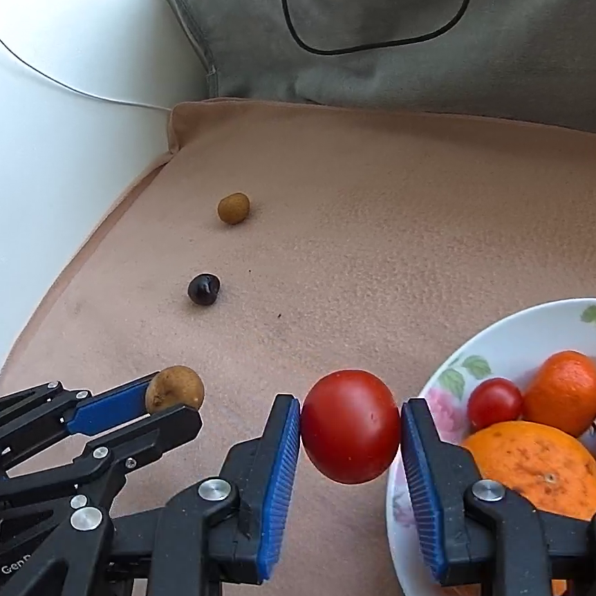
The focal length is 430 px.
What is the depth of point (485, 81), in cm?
26.4
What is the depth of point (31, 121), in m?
0.307
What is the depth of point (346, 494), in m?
0.196
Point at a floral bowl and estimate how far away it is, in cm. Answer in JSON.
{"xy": [507, 336], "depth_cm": 19.4}
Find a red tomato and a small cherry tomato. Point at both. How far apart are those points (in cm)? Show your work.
Red tomato: pixel (350, 435), depth ~ 11.1 cm
Small cherry tomato: pixel (494, 403), depth ~ 16.8 cm
Difference in the image plane ~ 6.2 cm
Depth difference = 16.8 - 11.1 = 5.7 cm
Total distance = sqrt(difference in the image plane**2 + depth difference**2) = sqrt(6.2**2 + 5.7**2) = 8.4 cm
